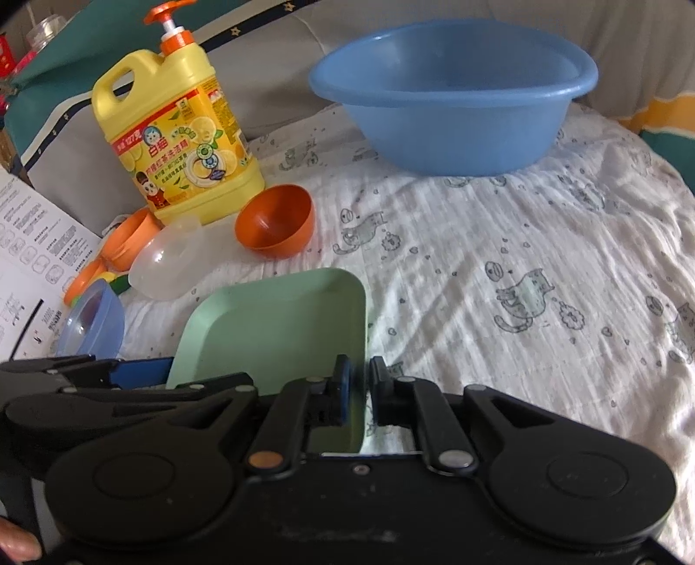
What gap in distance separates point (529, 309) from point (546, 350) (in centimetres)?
2.7

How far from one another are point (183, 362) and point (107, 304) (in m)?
0.127

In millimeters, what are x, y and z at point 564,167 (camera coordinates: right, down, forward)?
(180, -104, 228)

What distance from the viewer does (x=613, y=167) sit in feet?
0.687

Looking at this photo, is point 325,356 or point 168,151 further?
point 168,151

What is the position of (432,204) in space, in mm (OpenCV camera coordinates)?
(57, -64, 242)

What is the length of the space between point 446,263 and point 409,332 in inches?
2.14

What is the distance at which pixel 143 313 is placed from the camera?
0.873 feet

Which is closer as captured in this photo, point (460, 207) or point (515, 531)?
point (515, 531)

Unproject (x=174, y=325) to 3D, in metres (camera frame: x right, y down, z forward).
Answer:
(-0.157, 0.033, 0.241)

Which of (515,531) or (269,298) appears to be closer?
(515,531)

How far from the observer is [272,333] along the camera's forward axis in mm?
182

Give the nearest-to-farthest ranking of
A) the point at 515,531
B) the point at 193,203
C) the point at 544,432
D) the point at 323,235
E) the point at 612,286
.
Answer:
the point at 515,531 < the point at 544,432 < the point at 612,286 < the point at 323,235 < the point at 193,203

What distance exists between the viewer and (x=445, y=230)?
0.727ft

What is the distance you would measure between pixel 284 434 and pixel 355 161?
0.308 meters

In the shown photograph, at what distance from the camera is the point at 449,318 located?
0.176m

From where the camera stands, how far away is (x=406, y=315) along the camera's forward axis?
0.613ft

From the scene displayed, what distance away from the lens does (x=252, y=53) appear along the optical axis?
0.347 metres

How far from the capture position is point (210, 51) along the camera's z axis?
0.347 meters

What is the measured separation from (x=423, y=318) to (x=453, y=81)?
33.6 cm

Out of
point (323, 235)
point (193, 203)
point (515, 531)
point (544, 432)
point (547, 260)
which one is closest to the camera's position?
point (515, 531)

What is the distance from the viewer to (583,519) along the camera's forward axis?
32 millimetres

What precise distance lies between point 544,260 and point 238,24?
0.472 metres
